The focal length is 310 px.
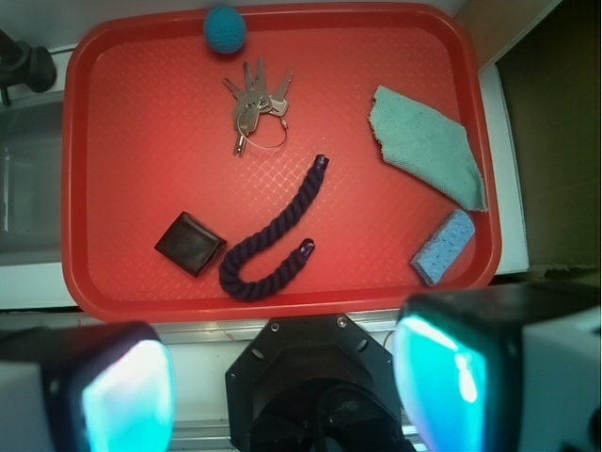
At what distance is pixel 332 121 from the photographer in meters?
0.305

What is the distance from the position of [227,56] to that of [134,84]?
0.099m

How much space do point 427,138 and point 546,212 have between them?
0.136 meters

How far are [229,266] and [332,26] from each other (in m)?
0.266

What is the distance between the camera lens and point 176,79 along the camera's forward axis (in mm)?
307

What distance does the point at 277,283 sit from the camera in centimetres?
28.0

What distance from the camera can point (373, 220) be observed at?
11.66 inches

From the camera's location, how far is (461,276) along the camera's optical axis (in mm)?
288

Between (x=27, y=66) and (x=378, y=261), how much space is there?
40.2 cm

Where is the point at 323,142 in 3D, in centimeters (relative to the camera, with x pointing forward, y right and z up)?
(30.3, 3.6, 8.6)

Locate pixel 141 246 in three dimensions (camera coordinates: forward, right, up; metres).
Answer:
(0.293, -0.138, -0.015)

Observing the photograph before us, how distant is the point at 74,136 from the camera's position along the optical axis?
28.9 centimetres

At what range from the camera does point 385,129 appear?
29.9 centimetres

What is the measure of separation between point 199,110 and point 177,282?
170 millimetres

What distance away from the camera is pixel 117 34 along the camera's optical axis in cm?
29.9

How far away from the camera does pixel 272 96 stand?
0.305m

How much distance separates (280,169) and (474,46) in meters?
0.237

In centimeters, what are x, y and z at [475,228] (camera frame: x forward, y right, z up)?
(29.1, 18.2, 0.2)
